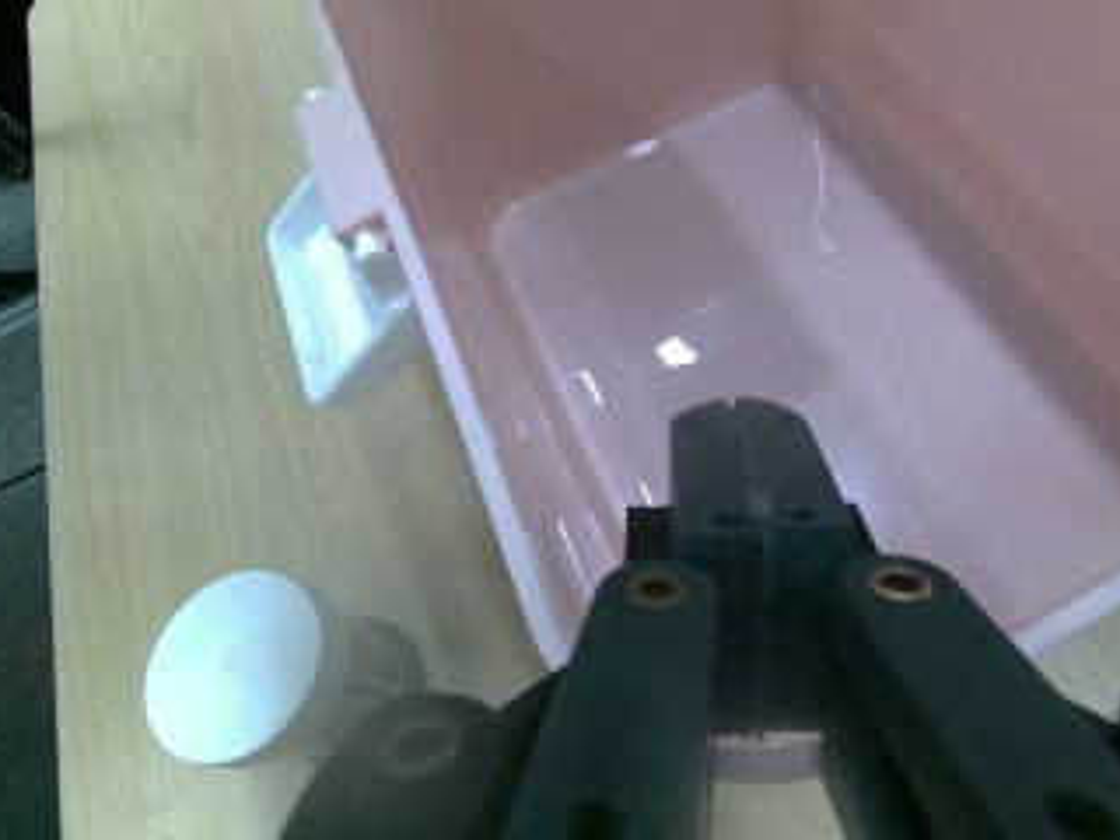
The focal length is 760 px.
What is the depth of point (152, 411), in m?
0.263
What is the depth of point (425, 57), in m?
0.219
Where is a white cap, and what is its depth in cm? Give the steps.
Location: (250, 659)
Opposite edges: (148, 666), (348, 666)
Size in pixels = 348 - 148 = 200 px
True size ≈ 4.2 cm
Distance from the camera = focal length · true size / size in pixels = 760 · 4.2 / 200 = 16.0 cm
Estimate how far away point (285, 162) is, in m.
0.311
